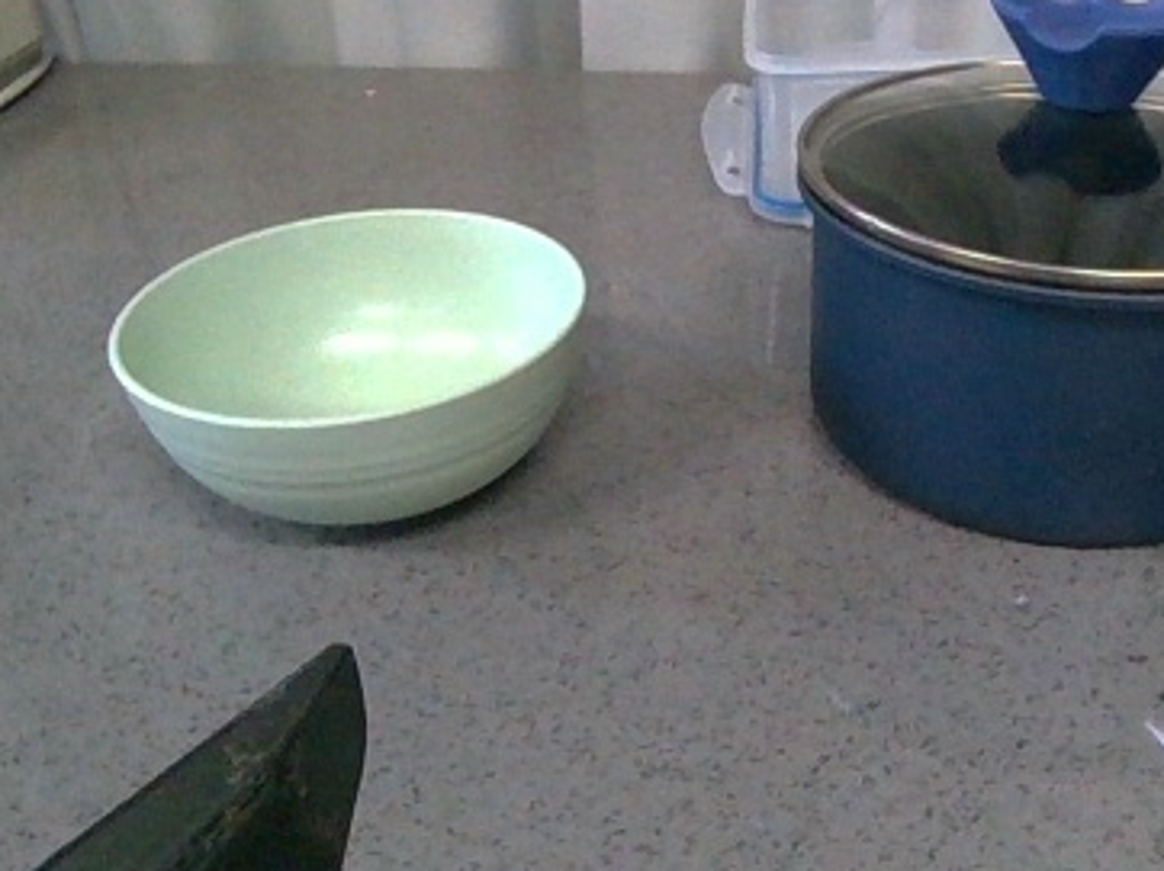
**Question:** 8.8 cm of clearance, enough for the green bowl at 348,364? Yes or no?
**Answer:** no

**Question:** Please tell me the depth of the green bowl at 348,364 as seen from the camera. Give it in cm.
**Answer:** 43.3 cm.

